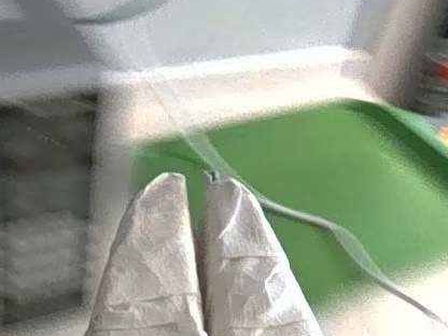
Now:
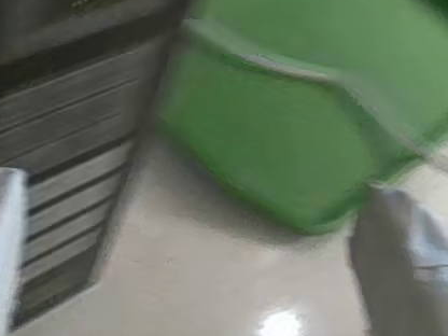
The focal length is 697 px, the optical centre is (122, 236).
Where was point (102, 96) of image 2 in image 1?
[65, 188]
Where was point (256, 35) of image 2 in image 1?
[274, 186]
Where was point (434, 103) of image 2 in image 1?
[409, 249]
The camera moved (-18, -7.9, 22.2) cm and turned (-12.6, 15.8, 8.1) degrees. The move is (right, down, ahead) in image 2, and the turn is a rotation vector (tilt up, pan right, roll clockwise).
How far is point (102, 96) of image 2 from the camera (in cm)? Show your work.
Same point in image 1: (65, 188)
Lens distortion: small
Without the rotation = (65, 188) rotated by (12.6, -15.8, -8.1) degrees = (-164, 44)
Shift in x = -164 - 102 = -266 px
Pixels from centre = -164 - 122 = -286 px
Depth = (focal length * move right - pixels from centre * move ahead) / shift = (697 * (-18) - (-286) * 22.2) / (-266) = (-12546 - (-6349.2)) / (-266) = -6196.8 / (-266) = 23.3 cm
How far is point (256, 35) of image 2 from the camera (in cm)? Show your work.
Same point in image 1: (274, 186)
Lens distortion: small
Without the rotation = (274, 186) rotated by (12.6, -15.8, -8.1) degrees = (62, 21)
Shift in x = 62 - 256 = -194 px
Pixels from centre = 62 - 122 = -60 px
Depth = (focal length * move right - pixels from centre * move ahead) / shift = (697 * (-18) - (-60) * 22.2) / (-194) = (-12546 - (-1332)) / (-194) = -11214 / (-194) = 57.8 cm
